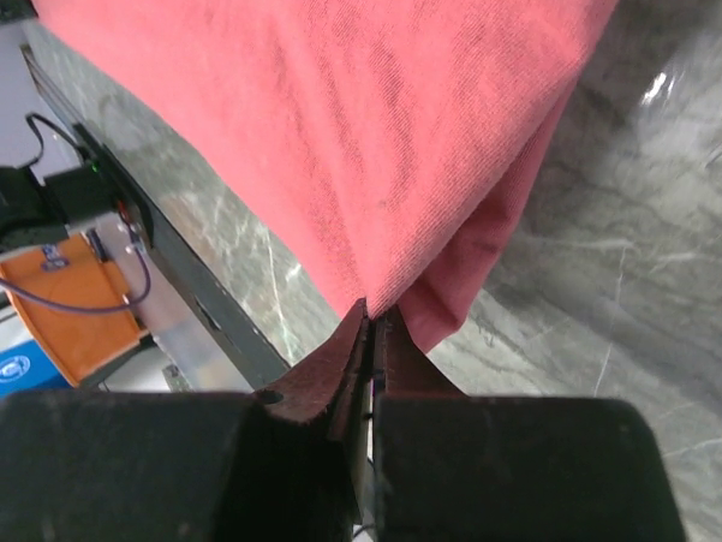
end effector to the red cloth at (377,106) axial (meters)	0.037
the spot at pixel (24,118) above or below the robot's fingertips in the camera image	above
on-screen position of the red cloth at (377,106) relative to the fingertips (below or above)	above
